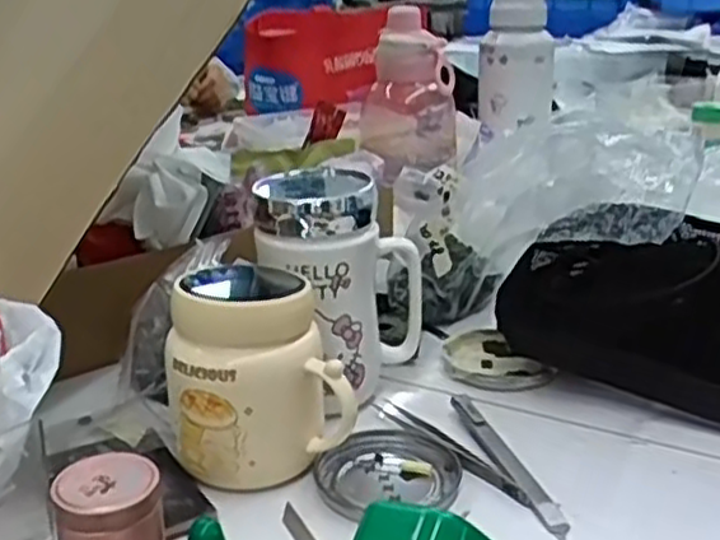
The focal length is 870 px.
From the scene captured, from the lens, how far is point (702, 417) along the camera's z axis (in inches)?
20.99

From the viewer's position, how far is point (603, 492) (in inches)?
18.52

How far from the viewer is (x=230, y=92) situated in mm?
1600

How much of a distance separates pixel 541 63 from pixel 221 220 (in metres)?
0.609

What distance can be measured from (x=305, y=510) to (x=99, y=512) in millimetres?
132

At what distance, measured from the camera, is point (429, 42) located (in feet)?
2.857

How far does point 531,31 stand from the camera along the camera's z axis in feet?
3.859

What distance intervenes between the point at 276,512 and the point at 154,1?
1.087 feet

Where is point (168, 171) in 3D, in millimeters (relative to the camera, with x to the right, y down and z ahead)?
(-140, -72, 633)

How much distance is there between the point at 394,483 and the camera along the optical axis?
479mm

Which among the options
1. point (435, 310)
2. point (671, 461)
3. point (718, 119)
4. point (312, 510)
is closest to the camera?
point (312, 510)

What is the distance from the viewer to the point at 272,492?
0.469 meters

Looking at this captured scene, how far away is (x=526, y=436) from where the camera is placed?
1.714 feet

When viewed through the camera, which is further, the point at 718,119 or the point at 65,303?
the point at 718,119

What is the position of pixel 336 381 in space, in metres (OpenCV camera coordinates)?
(-0.012, 0.058, 0.453)

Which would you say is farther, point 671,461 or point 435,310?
point 435,310

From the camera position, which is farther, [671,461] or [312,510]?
[671,461]

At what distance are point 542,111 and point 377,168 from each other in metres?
0.511

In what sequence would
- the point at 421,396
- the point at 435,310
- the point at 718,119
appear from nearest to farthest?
the point at 421,396 → the point at 435,310 → the point at 718,119

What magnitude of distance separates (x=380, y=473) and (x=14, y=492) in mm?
194

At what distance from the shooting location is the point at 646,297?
544 millimetres

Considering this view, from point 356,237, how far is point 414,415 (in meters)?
0.117

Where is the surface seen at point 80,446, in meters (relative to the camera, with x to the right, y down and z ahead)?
(-0.163, 0.103, 0.503)
